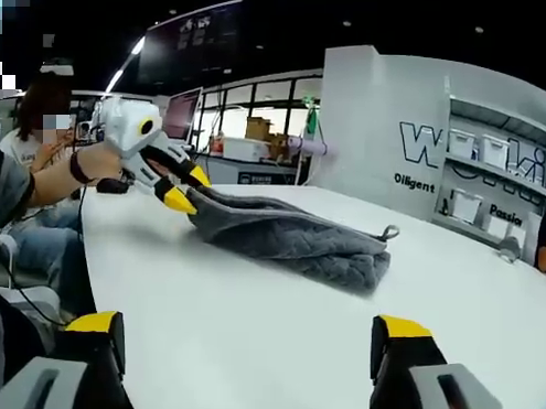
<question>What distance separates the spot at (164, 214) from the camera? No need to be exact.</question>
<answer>0.5 metres</answer>
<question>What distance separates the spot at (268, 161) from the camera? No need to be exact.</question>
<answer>2.8 metres</answer>
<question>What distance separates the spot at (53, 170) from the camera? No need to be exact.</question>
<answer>0.3 metres</answer>
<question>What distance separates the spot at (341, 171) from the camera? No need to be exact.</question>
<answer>3.0 metres</answer>
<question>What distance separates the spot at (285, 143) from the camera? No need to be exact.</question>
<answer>3.0 metres</answer>
